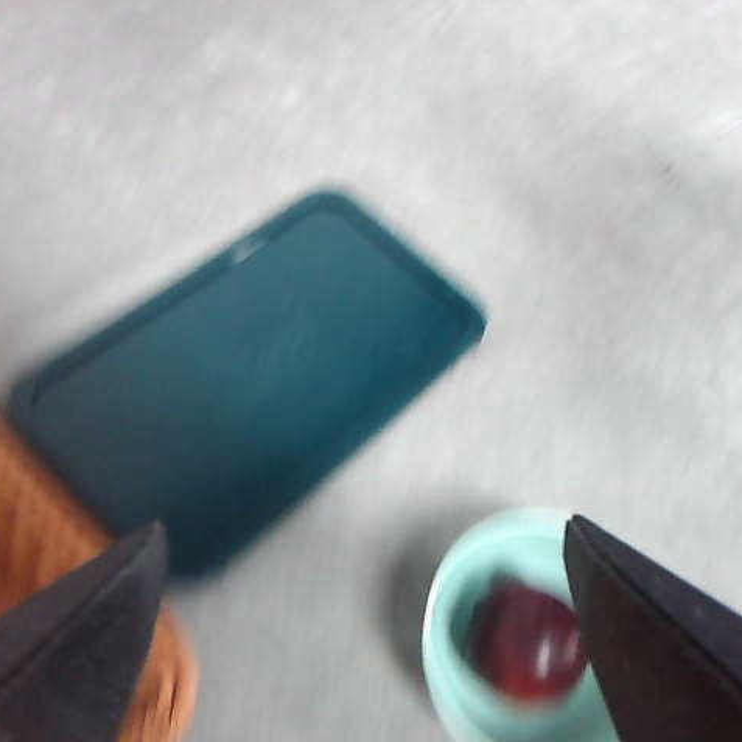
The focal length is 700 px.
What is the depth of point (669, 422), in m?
0.46
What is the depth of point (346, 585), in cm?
38.1
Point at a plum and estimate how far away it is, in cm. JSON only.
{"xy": [531, 640], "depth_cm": 33.6}
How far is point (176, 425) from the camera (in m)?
0.41
